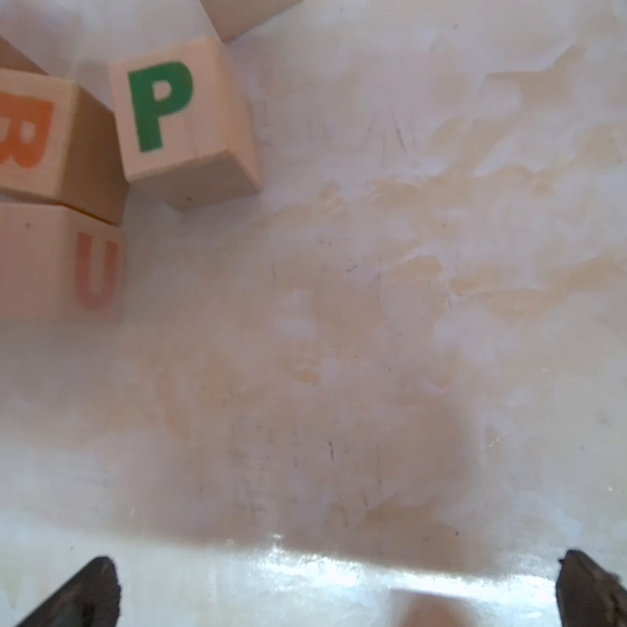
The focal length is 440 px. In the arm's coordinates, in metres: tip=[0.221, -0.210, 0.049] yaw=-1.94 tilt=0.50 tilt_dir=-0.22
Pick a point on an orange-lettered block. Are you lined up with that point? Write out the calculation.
Orange-lettered block: at (43, 264)
Where the gripper would land: (341, 507)
Gap right in the image ≈ -0.074 m
Gap up in the image ≈ 0.068 m
Image right, in the arm's axes = (cos(yaw), sin(yaw)) = (cos(-1.94), sin(-1.94)) = (-0.361, -0.933)
Image up, in the arm's axes = (-sin(yaw), cos(yaw)) = (0.933, -0.361)
Move = gap right × image right + gap up × image up = -0.074 × (-0.361, -0.933) + 0.068 × (0.933, -0.361) = (0.090, 0.044) m
Goal = tip + move = (0.221, -0.210) + (0.090, 0.044) = (0.311, -0.166) m
Length of the move = √(0.090² + 0.044²) = 0.100 m
Lined up (within 0.02 m)? 0.100 ≥ 0.02, so no
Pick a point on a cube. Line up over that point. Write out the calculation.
Cube: at (180, 105)
Where the gripper would land: (341, 507)
Gap right in the image ≈ -0.038 m
Gap up in the image ≈ 0.104 m
Image right, in the arm's axes = (cos(yaw), sin(yaw)) = (cos(-1.94), sin(-1.94)) = (-0.361, -0.933)
Image up, in the arm's axes = (-sin(yaw), cos(yaw)) = (0.933, -0.361)
Move = gap right × image right + gap up × image up = -0.038 × (-0.361, -0.933) + 0.104 × (0.933, -0.361) = (0.111, -0.002) m
Goal = tip + move = (0.221, -0.210) + (0.111, -0.002) = (0.332, -0.212) m
Length of the move = √(0.111² + (-0.002)²) = 0.111 m
Lined up already (within 0.02 m)? 0.111 ≥ 0.02, so no
